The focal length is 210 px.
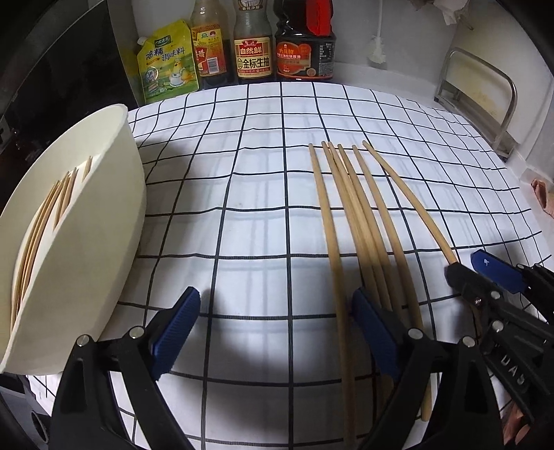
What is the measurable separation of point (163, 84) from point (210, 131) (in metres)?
0.239

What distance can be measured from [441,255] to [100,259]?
22.9cm

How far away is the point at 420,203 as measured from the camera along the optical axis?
15.6 cm

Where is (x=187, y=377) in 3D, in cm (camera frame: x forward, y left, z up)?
(9.3, 5.1, -8.3)

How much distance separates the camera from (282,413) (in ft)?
0.270

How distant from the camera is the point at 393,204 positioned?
0.508 ft

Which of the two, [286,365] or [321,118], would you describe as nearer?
[286,365]

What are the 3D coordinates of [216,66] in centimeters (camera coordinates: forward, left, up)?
(27.1, 10.2, 28.3)

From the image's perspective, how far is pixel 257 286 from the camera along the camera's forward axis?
0.125 metres

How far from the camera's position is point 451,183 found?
0.171 metres

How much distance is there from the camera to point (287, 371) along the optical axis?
0.316ft

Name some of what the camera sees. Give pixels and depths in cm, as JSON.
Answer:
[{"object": "cream plastic basin", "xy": [104, 222], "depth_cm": 8.7}]

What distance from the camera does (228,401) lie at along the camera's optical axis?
0.086 m

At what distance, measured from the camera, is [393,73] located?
31.0 cm

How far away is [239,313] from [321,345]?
50mm

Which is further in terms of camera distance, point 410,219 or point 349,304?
point 410,219

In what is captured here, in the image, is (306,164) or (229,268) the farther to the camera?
(306,164)

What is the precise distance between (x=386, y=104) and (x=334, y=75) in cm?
15.5
